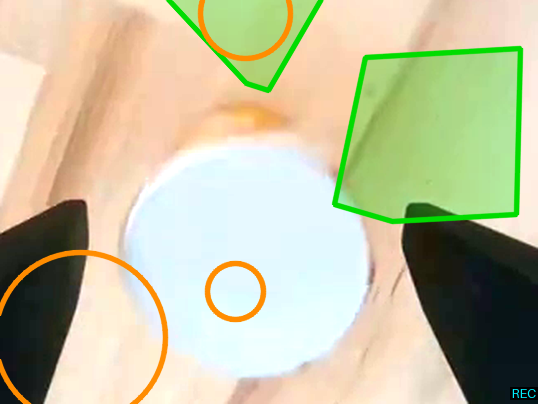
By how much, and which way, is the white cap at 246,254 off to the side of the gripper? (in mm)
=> left by 3 millimetres
